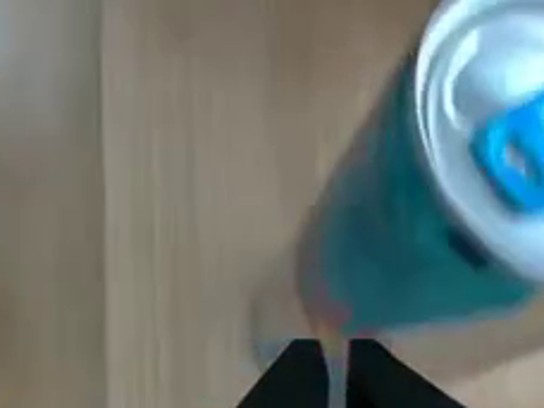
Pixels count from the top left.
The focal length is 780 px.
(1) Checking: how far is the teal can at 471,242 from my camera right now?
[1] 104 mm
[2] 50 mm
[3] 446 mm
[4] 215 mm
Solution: 1
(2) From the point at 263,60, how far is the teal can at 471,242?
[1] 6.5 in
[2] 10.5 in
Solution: 1
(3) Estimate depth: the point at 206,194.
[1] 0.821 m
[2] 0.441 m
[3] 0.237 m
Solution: 3
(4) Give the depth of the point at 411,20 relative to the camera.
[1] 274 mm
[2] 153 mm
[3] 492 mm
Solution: 1
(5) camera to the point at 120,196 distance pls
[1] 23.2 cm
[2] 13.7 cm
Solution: 1
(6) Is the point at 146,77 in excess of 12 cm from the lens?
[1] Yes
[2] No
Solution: 1
